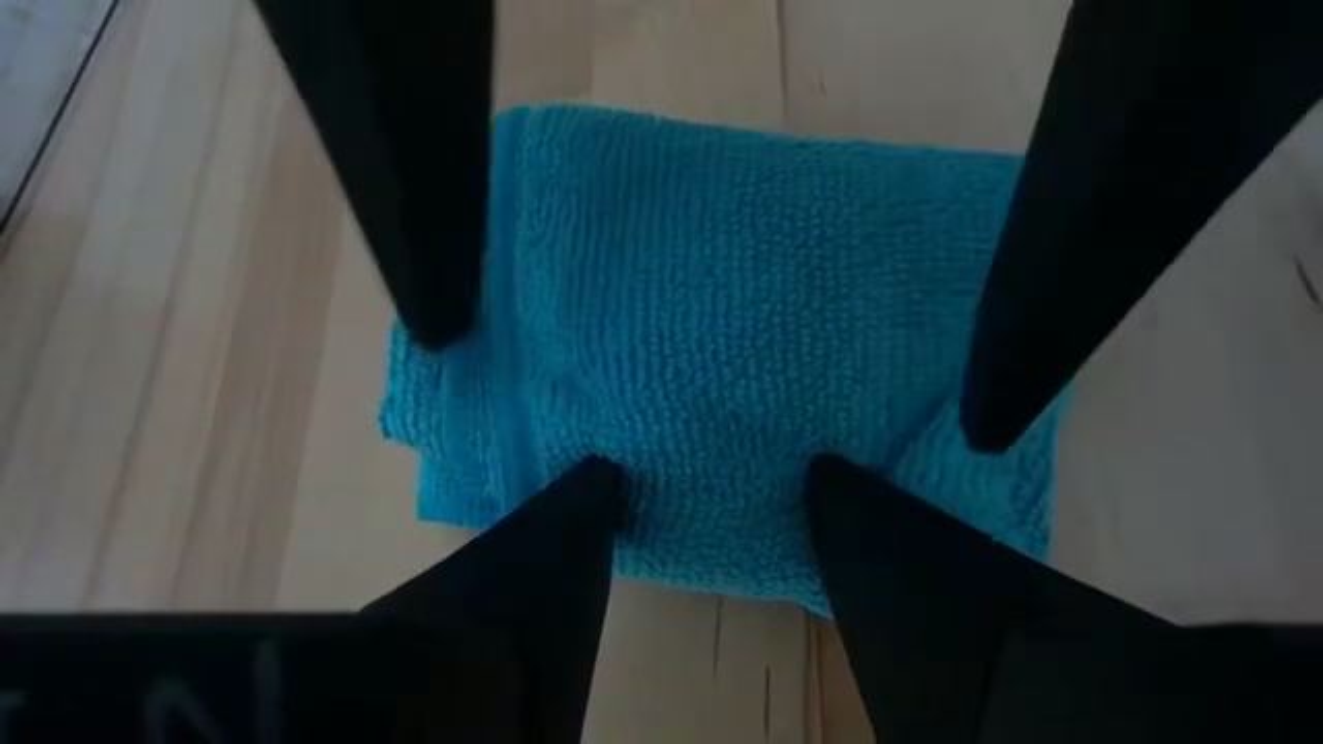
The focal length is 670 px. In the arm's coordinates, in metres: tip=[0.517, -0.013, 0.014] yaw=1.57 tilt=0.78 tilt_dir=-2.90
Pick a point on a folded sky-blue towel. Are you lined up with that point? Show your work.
Folded sky-blue towel: at (722, 311)
Going straight down, the gripper lands at: (729, 495)
Gap right in the image: about 0.002 m
Gap up in the image: about 0.028 m
Image right, in the arm's axes = (cos(yaw), sin(yaw)) = (cos(1.57), sin(1.57)) = (0.001, 1.000)
Image up, in the arm's axes = (-sin(yaw), cos(yaw)) = (-1.000, 0.001)
Move = gap right * image right + gap up * image up = 0.002 * (0.001, 1.000) + 0.028 * (-1.000, 0.001) = (-0.028, 0.002) m
Target = tip + move = (0.517, -0.013) + (-0.028, 0.002) = (0.489, -0.011) m
Distance to move = sqrt((-0.028)^2 + 0.002^2) = 0.028 m
Lined up (within 0.02 m)? 0.028 >= 0.02, so no
